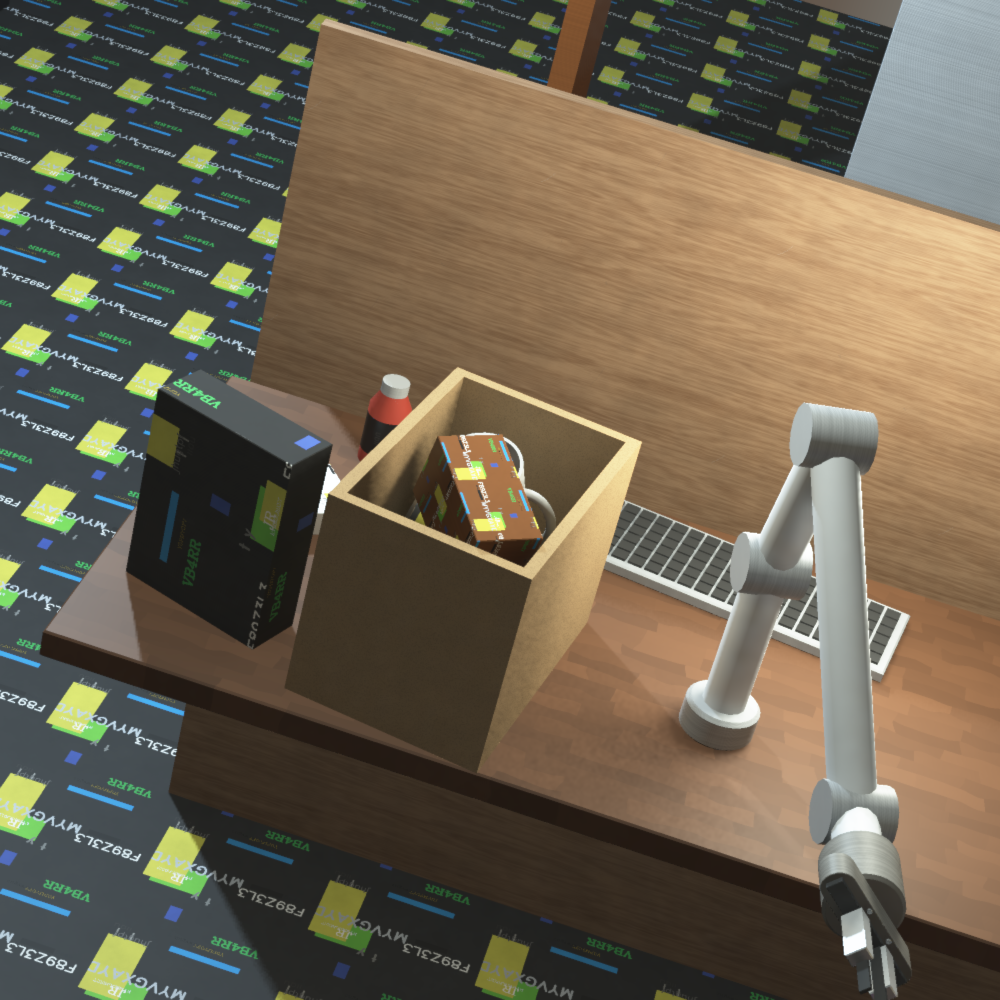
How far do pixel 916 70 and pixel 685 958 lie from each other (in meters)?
1.605

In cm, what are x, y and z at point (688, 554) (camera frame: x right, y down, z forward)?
(20.2, 5.8, 256.7)

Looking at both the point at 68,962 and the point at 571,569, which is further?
the point at 68,962

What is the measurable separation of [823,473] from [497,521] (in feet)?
0.952

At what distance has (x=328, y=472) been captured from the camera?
2.520 meters

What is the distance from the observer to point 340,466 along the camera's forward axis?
2.589 metres

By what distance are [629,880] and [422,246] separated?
0.903m

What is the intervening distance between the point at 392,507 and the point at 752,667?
1.235 ft

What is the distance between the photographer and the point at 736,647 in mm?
2264

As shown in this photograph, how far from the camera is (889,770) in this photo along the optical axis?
7.699ft

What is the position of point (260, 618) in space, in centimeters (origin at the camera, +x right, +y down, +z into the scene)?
(-22.6, 11.2, 225.7)

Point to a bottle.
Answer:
[385, 412]

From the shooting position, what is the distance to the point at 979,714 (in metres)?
2.466

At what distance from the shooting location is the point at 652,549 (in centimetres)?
255.9

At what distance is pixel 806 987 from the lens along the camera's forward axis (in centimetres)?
312.3

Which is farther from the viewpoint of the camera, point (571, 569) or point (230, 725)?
point (230, 725)

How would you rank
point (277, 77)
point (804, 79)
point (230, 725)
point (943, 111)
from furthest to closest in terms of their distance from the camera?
1. point (804, 79)
2. point (277, 77)
3. point (943, 111)
4. point (230, 725)

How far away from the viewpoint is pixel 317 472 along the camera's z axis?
221.5 centimetres
